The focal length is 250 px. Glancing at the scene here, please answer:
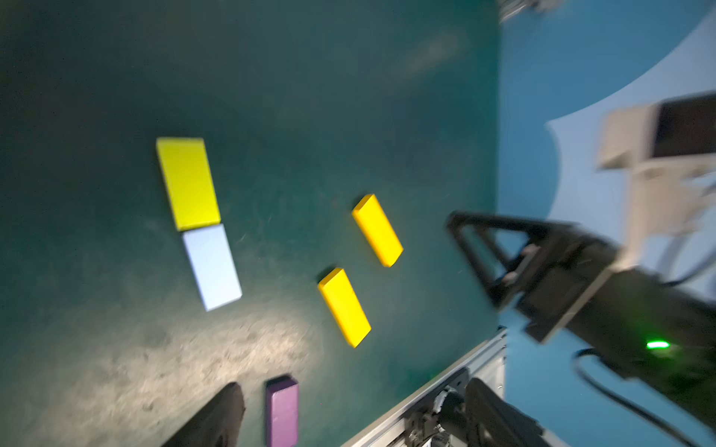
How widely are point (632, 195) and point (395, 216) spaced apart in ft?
0.761

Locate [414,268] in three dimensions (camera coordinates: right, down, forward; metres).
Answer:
(0.094, 0.048, 0.389)

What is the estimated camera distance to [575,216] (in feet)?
1.604

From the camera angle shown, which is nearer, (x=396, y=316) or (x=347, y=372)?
(x=347, y=372)

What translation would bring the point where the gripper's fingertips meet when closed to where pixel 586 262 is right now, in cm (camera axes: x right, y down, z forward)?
(14.6, -3.5, 6.2)

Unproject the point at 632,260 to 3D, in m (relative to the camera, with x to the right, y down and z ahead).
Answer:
(0.169, 0.014, 0.152)

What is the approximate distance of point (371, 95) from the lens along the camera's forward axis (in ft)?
1.012

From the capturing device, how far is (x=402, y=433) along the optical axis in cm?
39.8

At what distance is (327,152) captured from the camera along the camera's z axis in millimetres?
275

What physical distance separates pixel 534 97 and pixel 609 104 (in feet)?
0.388

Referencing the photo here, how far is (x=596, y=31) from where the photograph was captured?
45.0 centimetres

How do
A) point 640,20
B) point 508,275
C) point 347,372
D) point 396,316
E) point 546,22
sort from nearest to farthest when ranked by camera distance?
point 508,275
point 347,372
point 396,316
point 640,20
point 546,22

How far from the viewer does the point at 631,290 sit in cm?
15.3

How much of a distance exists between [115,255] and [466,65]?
53.9 centimetres

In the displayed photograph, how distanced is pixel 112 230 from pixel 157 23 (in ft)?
0.463

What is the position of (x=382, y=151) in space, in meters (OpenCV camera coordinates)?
(0.037, -0.103, 0.327)

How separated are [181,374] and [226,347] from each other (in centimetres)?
3.5

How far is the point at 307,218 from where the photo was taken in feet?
0.867

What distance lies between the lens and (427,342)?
0.424 metres

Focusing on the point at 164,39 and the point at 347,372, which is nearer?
the point at 164,39

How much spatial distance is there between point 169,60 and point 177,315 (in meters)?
0.180

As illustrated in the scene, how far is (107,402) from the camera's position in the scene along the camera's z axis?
0.176 metres

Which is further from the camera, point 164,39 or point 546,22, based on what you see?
point 546,22

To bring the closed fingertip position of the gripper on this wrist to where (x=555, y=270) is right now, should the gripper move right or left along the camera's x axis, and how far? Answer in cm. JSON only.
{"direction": "right", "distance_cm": 13.1}

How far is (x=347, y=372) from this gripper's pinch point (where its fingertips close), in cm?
24.8

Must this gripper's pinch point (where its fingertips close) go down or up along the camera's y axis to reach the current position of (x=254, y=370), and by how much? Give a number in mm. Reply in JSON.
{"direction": "down", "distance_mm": 71}

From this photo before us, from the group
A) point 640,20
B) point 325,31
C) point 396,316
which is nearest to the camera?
point 325,31
